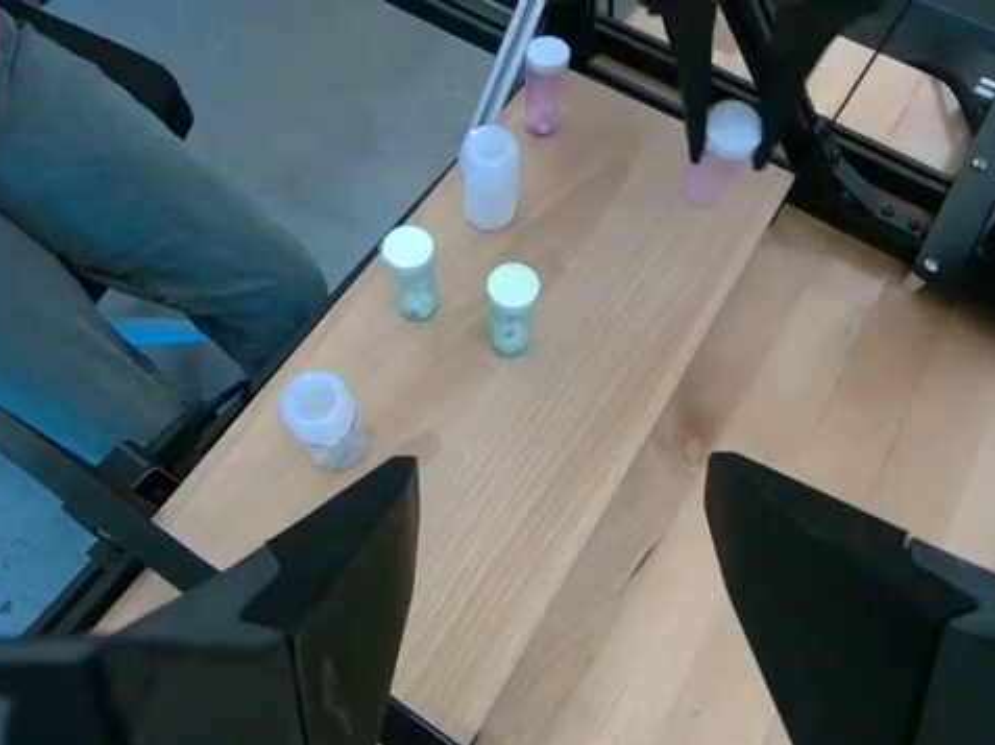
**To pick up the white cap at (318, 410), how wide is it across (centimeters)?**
I'd estimate 3.4 cm.

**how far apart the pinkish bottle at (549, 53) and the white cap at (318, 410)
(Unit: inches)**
That's roughly 10.3 in.

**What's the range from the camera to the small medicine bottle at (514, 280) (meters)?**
0.340 m.

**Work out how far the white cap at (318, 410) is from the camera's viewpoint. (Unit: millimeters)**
The white cap at (318, 410) sits about 308 mm away.

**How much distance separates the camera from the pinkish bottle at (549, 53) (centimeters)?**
41.0 cm or so.

